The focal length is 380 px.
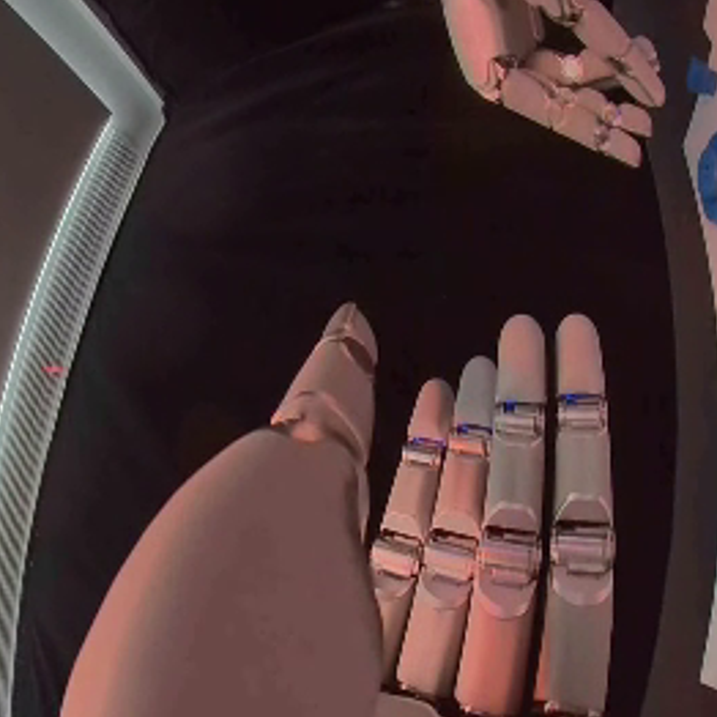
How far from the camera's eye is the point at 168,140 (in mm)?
1346

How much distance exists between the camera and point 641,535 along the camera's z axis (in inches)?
16.05

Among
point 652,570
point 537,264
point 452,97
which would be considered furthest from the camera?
point 452,97

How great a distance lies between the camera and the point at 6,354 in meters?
0.998

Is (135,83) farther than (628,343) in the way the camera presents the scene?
Yes

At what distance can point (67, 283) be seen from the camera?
117.4cm

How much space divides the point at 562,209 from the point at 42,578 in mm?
1637

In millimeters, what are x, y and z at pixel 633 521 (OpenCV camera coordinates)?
(388, 155, 418)

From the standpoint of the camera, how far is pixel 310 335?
0.715 m

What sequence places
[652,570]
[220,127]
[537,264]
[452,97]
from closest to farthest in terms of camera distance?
1. [652,570]
2. [537,264]
3. [452,97]
4. [220,127]

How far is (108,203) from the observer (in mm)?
1303

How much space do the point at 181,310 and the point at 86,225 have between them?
778 millimetres

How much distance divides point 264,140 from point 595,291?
882 mm

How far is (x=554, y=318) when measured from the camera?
54.5 cm

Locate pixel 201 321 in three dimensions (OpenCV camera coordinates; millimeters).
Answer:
(-379, -84, 865)

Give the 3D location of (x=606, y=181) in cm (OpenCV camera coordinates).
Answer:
(43.9, -27.4, 58.1)

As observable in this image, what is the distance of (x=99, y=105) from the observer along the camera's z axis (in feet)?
4.276

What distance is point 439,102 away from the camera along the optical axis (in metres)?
0.789

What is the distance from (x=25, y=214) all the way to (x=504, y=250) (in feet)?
5.277

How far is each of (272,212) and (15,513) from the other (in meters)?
1.243

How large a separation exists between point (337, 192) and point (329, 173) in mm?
63

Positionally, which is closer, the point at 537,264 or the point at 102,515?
the point at 537,264

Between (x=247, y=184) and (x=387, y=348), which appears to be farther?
(x=247, y=184)
